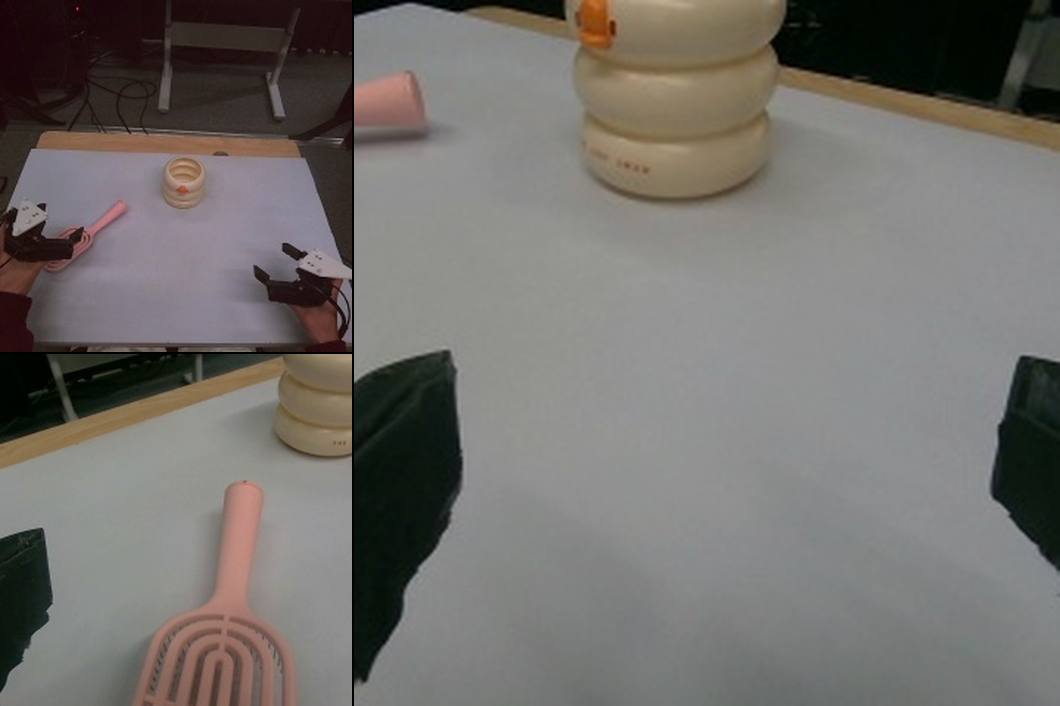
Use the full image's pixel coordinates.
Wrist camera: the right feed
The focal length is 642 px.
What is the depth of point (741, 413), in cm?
21.5
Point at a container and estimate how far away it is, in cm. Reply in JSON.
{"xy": [676, 95], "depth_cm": 28.2}
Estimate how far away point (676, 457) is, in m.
0.201
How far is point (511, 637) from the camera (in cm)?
16.0
